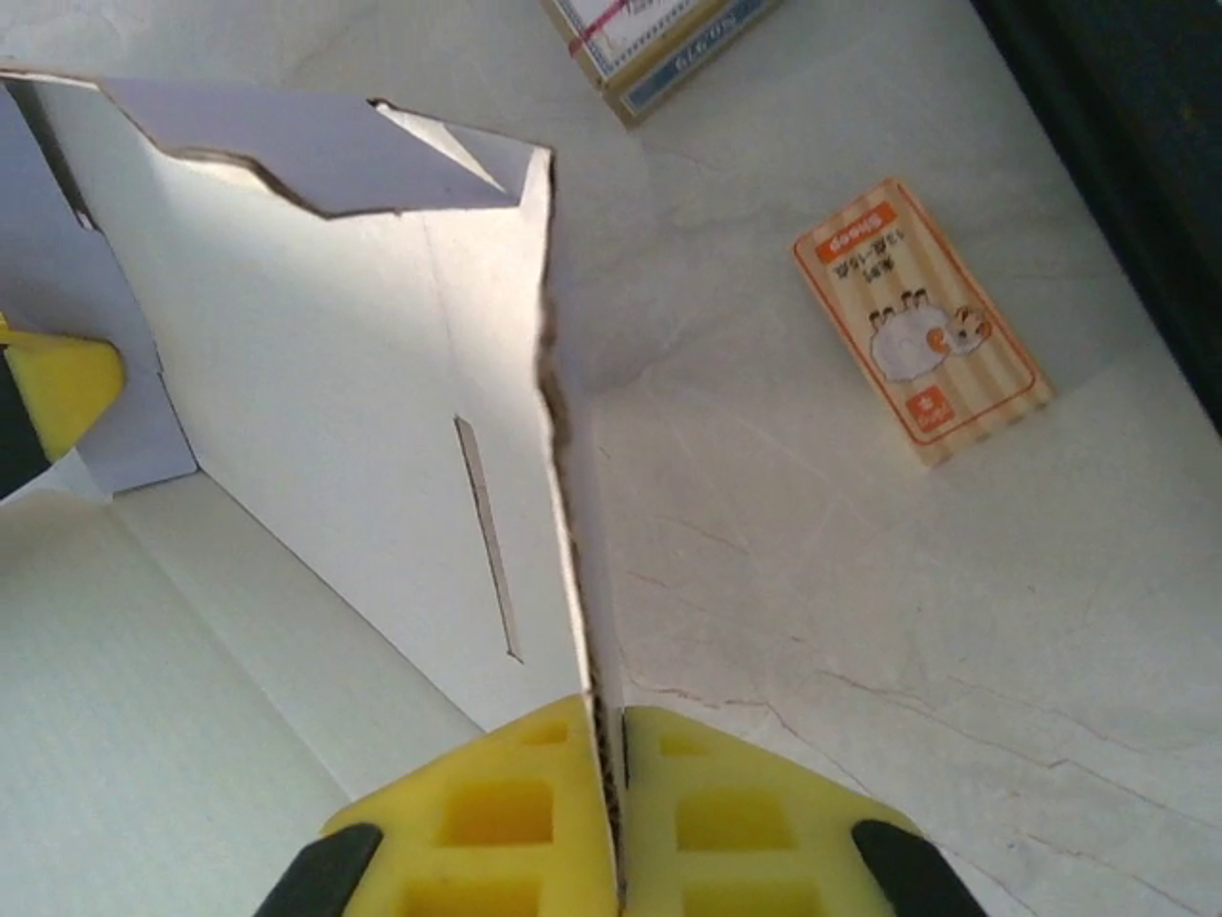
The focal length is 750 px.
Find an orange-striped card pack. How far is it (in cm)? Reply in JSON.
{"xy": [930, 342], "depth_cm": 15.8}
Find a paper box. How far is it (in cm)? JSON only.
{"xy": [638, 48], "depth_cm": 19.2}
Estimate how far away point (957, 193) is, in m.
0.172
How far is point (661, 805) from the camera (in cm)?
6.8
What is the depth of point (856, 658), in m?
0.172
